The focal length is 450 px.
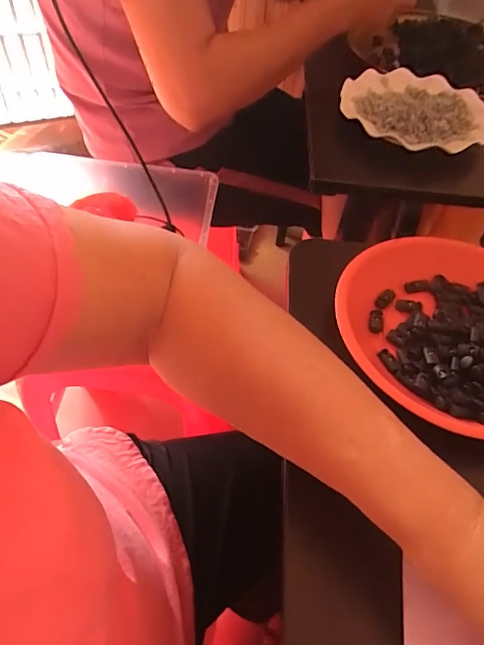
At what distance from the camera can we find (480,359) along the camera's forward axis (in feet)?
1.079

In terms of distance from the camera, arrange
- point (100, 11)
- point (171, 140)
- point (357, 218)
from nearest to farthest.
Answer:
point (357, 218), point (100, 11), point (171, 140)

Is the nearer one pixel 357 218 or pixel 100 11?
pixel 357 218

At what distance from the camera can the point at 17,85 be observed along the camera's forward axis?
1.564 meters

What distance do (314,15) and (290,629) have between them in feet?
2.122

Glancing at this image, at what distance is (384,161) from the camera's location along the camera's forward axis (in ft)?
1.776

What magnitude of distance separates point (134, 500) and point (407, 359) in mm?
271

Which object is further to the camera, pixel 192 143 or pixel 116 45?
pixel 192 143

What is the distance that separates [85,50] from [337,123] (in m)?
0.399

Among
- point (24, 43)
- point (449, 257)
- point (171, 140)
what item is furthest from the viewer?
point (24, 43)

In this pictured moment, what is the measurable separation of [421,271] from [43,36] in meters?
1.546

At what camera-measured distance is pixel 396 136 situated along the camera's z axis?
0.545 metres

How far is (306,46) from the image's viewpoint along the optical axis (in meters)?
0.614

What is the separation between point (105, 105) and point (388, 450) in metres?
0.732

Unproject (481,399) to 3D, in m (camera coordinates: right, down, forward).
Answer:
(0.167, 0.055, 0.313)

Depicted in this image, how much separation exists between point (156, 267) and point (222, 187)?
65.5 cm

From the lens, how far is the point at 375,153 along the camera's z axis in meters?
0.547

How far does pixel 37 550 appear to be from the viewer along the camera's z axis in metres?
0.170

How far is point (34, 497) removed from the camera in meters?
0.179

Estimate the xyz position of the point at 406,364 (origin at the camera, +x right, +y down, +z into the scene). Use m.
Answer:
(0.125, 0.033, 0.344)

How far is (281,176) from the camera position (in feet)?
2.838

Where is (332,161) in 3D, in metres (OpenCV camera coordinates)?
(0.107, -0.186, 0.551)

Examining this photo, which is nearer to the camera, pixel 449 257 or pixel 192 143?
pixel 449 257
